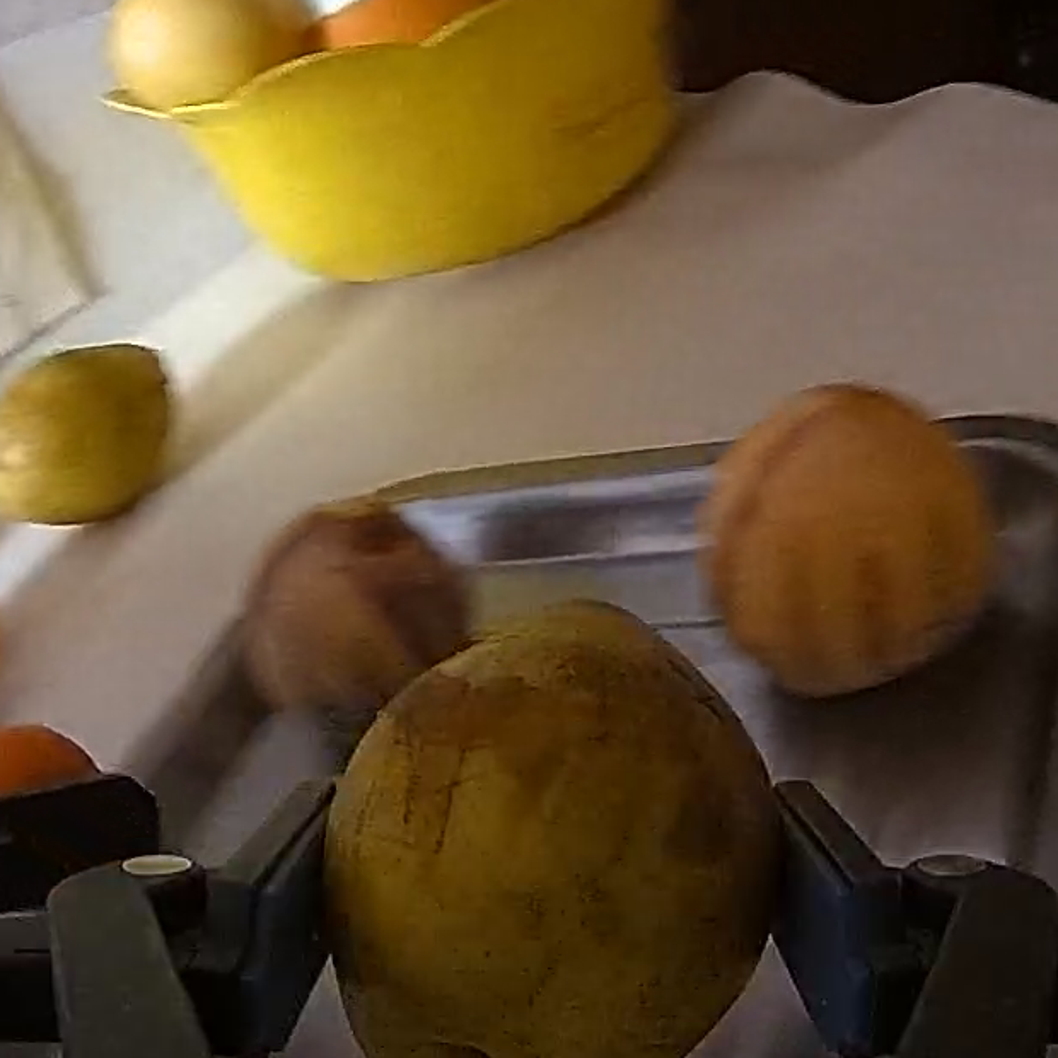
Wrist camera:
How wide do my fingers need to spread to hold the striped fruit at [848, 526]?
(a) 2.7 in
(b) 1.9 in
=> (b) 1.9 in
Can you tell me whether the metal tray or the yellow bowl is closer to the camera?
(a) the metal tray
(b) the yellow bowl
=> (a) the metal tray
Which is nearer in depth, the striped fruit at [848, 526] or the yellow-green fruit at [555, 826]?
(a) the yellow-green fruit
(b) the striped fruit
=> (a) the yellow-green fruit
